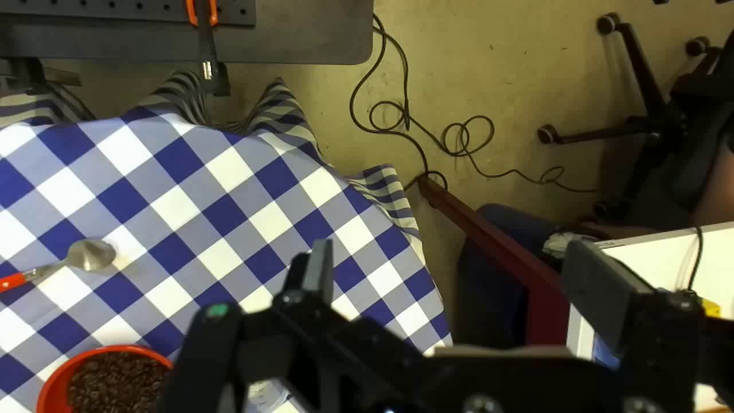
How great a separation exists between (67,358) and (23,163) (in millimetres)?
248

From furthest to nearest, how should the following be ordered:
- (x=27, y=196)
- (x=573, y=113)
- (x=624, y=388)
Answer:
(x=573, y=113)
(x=27, y=196)
(x=624, y=388)

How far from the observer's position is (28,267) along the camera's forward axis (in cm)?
49.4

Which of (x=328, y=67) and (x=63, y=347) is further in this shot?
(x=328, y=67)

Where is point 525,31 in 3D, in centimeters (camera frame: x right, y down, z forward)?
(51.1, -56.1, 135.0)

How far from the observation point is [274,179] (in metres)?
0.542

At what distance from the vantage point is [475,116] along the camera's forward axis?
54.48 inches

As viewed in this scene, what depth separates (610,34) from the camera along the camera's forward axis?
4.688 ft

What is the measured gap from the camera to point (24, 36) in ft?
1.436

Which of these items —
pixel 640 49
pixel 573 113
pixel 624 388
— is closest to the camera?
pixel 624 388

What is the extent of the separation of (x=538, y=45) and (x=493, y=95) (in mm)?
217

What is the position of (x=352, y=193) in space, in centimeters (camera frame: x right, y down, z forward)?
(-1.9, -1.8, 57.3)

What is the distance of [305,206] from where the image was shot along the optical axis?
22.10 inches

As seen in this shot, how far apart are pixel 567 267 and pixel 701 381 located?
52mm

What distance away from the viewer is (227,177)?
1.724 feet

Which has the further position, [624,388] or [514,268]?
[514,268]

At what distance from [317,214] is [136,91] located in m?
0.842

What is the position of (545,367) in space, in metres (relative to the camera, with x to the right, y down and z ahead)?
(0.040, 0.036, 0.094)

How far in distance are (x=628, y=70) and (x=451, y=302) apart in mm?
1027

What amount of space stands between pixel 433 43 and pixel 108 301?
111.3 cm

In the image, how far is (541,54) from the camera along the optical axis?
1.384m

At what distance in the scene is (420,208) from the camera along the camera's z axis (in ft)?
4.638
